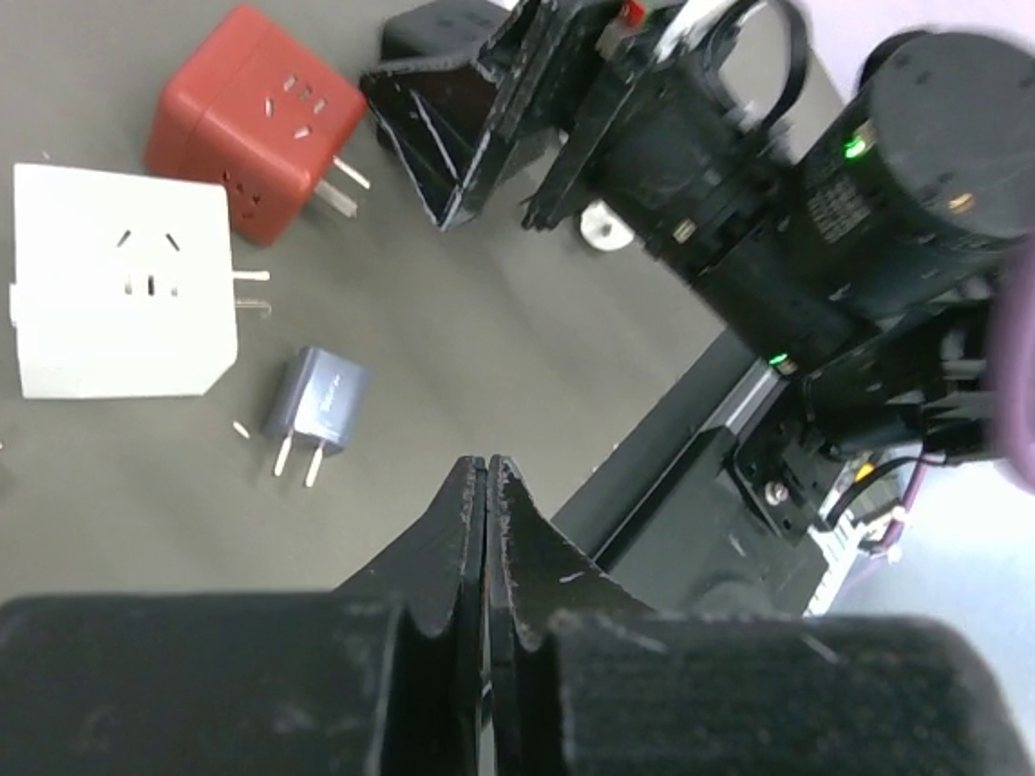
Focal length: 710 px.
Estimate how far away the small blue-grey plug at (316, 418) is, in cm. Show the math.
True span ≈ 3.1 cm
Opposite edges: (276, 402), (351, 432)
Apparent span = √((351 − 276)² + (432 − 402)²) = 81 px
Depth = focal length × true span / apparent span = 710 × 3.1 / 81 = 27.2 cm
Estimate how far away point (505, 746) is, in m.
0.06
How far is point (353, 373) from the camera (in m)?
0.27
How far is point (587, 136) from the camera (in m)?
0.24
